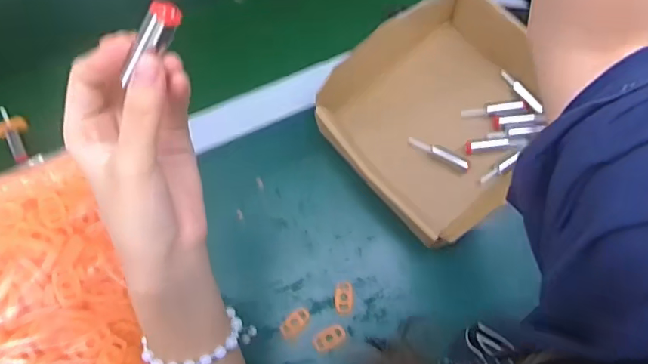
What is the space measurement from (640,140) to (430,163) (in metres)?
0.295

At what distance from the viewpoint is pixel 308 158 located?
0.534 metres

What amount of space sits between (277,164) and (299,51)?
0.506 m

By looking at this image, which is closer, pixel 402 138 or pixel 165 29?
pixel 165 29

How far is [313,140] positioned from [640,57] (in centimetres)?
33.2

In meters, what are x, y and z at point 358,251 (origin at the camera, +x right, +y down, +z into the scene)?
(0.035, 0.070, 0.514)

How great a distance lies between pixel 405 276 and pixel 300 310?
4.30 inches

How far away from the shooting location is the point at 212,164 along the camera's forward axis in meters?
0.522

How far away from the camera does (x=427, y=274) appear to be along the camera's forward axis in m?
0.504

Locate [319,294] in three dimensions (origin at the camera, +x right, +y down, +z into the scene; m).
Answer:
(-0.004, 0.112, 0.502)

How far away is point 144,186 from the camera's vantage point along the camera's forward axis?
0.252 meters

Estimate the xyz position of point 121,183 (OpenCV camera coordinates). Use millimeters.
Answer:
(-101, 1, 253)

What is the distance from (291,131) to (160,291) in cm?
28.1

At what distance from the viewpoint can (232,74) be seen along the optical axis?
990 mm

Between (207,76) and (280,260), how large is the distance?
0.584 m

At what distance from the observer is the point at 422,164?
0.537 metres

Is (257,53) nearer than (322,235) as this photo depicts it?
No

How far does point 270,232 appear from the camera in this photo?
0.519m

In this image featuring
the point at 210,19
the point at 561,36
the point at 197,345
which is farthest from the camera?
the point at 210,19

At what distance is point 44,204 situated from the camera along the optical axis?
0.411 metres

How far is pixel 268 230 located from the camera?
519 millimetres

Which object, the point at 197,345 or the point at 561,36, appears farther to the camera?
the point at 197,345

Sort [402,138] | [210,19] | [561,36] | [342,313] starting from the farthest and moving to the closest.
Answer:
[210,19]
[402,138]
[342,313]
[561,36]
